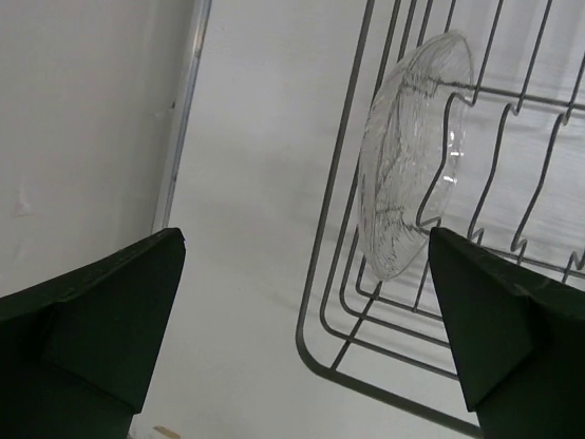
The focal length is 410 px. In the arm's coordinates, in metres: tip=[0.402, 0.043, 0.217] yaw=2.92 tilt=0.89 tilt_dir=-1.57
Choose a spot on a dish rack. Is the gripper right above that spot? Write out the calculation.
Dish rack: at (551, 8)
Where the gripper would land: (376, 203)
Error right in the picture ≈ 0.125 m
Error up in the picture ≈ 0.138 m
Picture right, in the arm's axes = (cos(yaw), sin(yaw)) = (cos(2.92), sin(2.92)) = (-0.976, 0.220)
Picture up, in the arm's axes = (-sin(yaw), cos(yaw)) = (-0.220, -0.976)
Move = error right × picture right + error up × picture up = 0.125 × (-0.976, 0.220) + 0.138 × (-0.220, -0.976) = (-0.152, -0.107) m
Goal = tip + move = (0.402, 0.043) + (-0.152, -0.107) = (0.250, -0.064) m
Length of the move = √((-0.152)² + (-0.107)²) = 0.186 m
Lined up (within 0.02 m)? 0.186 ≥ 0.02, so no
